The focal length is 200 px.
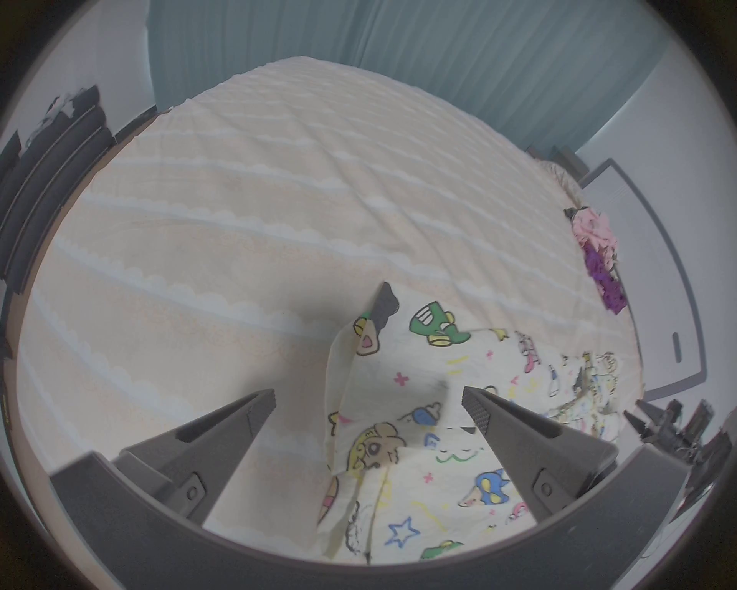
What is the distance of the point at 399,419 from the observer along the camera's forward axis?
101mm

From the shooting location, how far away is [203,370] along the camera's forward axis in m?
0.104

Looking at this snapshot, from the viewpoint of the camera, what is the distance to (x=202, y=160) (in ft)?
0.548

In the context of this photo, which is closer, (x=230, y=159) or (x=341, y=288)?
(x=341, y=288)

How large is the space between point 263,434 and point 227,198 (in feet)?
0.671

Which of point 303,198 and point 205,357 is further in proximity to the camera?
point 303,198

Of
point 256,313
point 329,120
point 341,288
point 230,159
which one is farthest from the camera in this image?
point 329,120

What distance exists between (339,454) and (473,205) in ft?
1.146

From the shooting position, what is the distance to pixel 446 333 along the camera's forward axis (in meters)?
0.139

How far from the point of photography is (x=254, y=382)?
0.112m

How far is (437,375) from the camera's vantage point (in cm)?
11.5

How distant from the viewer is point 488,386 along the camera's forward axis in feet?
0.416

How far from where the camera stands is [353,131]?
10.66 inches

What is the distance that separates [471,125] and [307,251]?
0.908 m

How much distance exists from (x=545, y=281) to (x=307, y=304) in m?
0.375

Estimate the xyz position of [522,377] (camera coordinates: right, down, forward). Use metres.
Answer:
(0.139, 0.074, 0.143)

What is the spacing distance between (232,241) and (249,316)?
2.73 inches

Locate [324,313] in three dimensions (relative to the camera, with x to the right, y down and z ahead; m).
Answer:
(-0.032, 0.013, 0.145)

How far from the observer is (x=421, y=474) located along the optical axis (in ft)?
0.371

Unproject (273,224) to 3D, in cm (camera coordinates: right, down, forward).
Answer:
(-8.3, -6.3, 16.1)

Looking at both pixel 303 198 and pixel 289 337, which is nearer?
pixel 289 337

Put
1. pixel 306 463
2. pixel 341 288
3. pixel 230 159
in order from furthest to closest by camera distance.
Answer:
pixel 230 159
pixel 341 288
pixel 306 463
